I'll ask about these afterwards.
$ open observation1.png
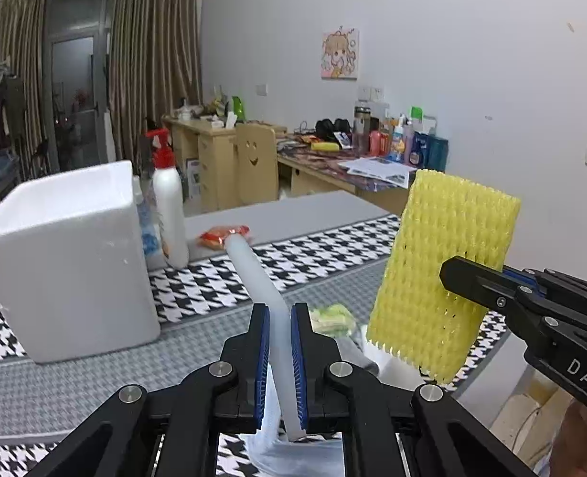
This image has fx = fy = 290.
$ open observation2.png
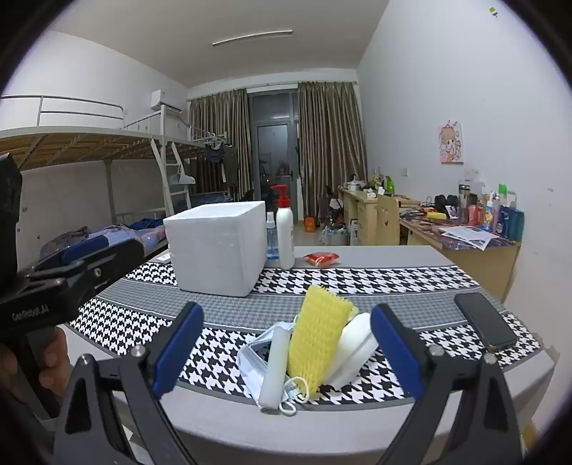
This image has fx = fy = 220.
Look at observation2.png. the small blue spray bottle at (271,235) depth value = 22in
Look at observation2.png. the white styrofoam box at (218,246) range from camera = 15in
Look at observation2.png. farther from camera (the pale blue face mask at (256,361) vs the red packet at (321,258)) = the red packet
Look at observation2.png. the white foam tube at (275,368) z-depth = 8in
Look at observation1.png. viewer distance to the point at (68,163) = 112in
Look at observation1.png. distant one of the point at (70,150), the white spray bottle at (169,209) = the point at (70,150)
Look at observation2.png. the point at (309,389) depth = 7in
